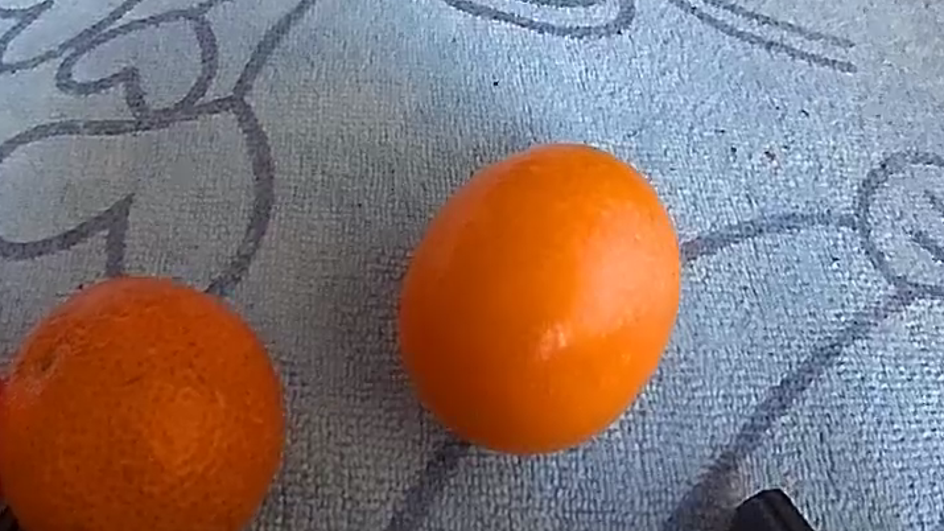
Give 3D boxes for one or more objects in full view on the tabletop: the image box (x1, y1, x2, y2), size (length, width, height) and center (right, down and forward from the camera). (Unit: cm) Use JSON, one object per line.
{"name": "orange fruit", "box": [397, 144, 680, 453], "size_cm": [3.6, 3.3, 3.2], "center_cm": [0.8, 0.9, 11.0]}

